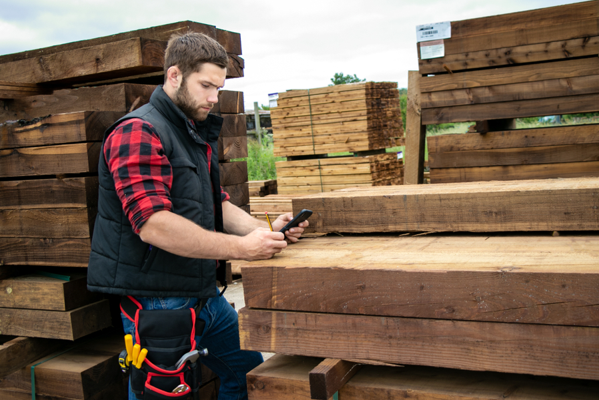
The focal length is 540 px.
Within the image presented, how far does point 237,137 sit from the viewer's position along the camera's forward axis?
373 centimetres

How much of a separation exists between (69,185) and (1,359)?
95 cm

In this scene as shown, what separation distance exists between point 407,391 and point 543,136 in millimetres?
3570

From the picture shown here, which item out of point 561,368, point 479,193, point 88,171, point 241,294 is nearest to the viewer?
point 561,368

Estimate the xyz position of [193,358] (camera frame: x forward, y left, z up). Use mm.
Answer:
(2270, 445, -668)

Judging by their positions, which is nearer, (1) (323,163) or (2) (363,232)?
(2) (363,232)

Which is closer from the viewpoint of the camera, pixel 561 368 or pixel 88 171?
pixel 561 368

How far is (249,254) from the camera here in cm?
207

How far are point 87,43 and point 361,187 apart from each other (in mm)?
1857

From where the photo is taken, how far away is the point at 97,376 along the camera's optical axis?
2.85 metres

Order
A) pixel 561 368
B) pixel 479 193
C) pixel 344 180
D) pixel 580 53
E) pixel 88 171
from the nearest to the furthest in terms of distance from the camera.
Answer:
pixel 561 368
pixel 479 193
pixel 88 171
pixel 580 53
pixel 344 180

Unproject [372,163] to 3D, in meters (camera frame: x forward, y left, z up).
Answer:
(8.46, -1.15, 0.58)

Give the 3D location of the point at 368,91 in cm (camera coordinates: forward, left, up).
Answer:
(847, -109, 170)

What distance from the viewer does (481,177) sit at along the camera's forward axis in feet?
16.2

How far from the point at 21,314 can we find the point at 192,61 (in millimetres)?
1702

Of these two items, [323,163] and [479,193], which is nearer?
[479,193]

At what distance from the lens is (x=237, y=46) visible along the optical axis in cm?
360

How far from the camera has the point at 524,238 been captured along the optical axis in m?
2.03

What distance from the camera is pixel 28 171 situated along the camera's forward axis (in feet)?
9.38

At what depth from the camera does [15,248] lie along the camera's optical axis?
292cm

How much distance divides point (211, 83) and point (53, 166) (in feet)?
3.36

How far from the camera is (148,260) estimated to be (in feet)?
7.22

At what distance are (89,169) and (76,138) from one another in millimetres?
169
